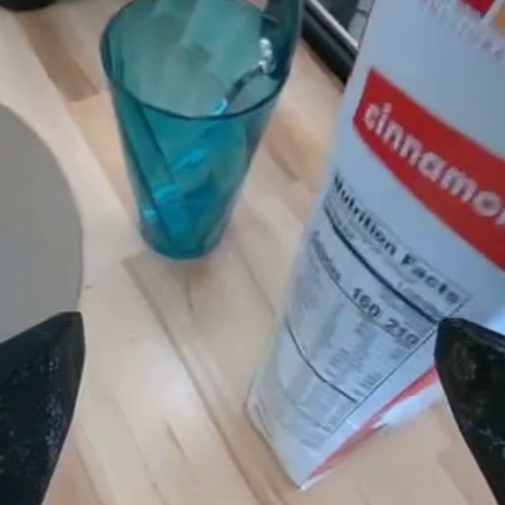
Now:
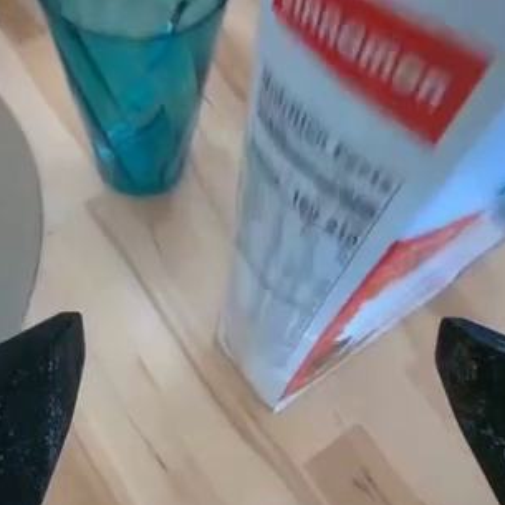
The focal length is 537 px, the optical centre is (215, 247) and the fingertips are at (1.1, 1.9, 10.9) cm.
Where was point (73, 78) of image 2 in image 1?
[129, 144]
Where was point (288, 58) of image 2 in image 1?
[364, 171]
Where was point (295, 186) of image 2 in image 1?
[357, 284]
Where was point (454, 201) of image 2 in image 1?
out of view
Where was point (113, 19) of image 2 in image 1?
[170, 90]
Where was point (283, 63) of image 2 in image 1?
[358, 176]
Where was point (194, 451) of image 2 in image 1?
out of view
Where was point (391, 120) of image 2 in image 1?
[466, 241]
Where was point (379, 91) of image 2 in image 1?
[457, 214]
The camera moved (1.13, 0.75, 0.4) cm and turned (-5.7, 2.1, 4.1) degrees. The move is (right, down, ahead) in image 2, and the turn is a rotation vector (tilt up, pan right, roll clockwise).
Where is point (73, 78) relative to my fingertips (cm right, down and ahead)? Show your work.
Match in image 1: (129, 144)
Lens distortion: small
Corrected for the turn = (129, 144) rotated by (5.7, -2.1, -4.1) degrees = (97, 94)
Parallax in x = 97 − 73 = 24 px
Pixels from centre = 97 − 215 = -118 px
Depth = (focal length × move right − pixels from centre × move ahead) ÷ parallax = (537 × 1.13 − (-118) × 0.4) ÷ 24 = (606.81 − (-47.2)) ÷ 24 = 654.01 ÷ 24 = 27.3 cm
Right of the camera = (x − centre x) × depth ÷ focal length = (73 − 215) × 27.3 ÷ 537 = -7.2 cm
Down from the camera = (y − centre y) × depth ÷ focal length = (78 − 247) × 27.3 ÷ 537 = -8.6 cm
From the fingertips = (right, down, depth) − fingertips = (-7.2, -8.6, 27.3) − (1.1, 1.9, 10.9) = (-8.3, -10.5, 16.4) cm
Between the fingers? no
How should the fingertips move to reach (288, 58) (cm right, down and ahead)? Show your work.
Match in image 1: (364, 171)
Lens distortion: small
Corrected for the turn = (364, 171) rotated by (5.7, -2.1, -4.1) degrees = (338, 107)
Parallax in x = 338 − 288 = 50 px
Pixels from centre = 338 − 215 = 123 px
Depth = (focal length × move right − pixels from centre × move ahead) ÷ parallax = (537 × 1.13 − 123 × 0.4) ÷ 50 = (606.81 − 49.2) ÷ 50 = 557.61 ÷ 50 = 11.2 cm
Right of the camera = (x − centre x) × depth ÷ focal length = (288 − 215) × 11.2 ÷ 537 = 1.5 cm
Down from the camera = (y − centre y) × depth ÷ focal length = (58 − 247) × 11.2 ÷ 537 = -3.9 cm
From the fingertips = (right, down, depth) − fingertips = (1.5, -3.9, 11.2) − (1.1, 1.9, 10.9) = (0.4, -5.8, 0.3) cm
Between the fingers? no
